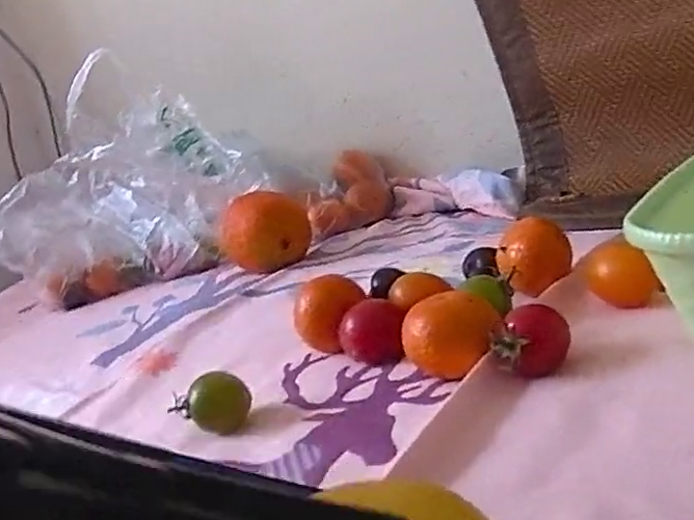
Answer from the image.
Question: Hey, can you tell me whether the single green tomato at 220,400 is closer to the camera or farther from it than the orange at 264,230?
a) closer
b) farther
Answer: a

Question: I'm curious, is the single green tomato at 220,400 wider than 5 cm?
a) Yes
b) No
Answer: b

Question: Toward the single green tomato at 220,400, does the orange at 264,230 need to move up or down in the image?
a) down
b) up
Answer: a

